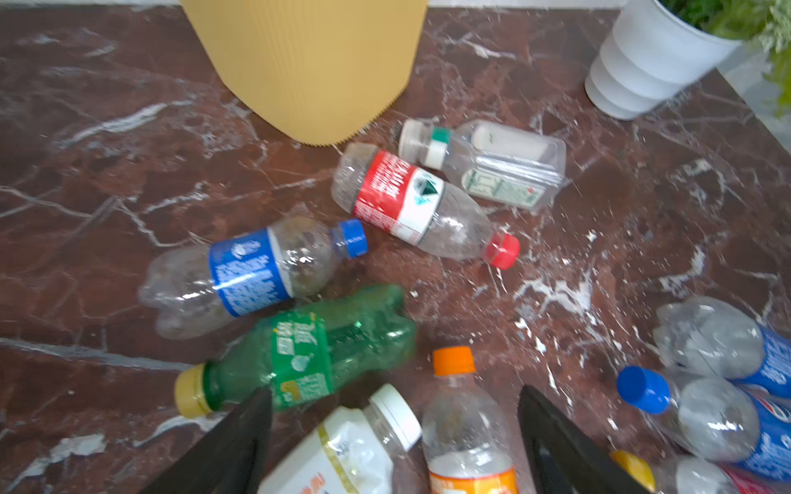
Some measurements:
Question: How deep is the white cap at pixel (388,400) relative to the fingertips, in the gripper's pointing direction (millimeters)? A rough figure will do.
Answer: 68 mm.

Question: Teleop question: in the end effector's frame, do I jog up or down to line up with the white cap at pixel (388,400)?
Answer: Down.

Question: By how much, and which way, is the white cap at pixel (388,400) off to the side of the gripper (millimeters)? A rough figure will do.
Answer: 2 mm left.

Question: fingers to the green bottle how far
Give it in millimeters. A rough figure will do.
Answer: 100 mm.

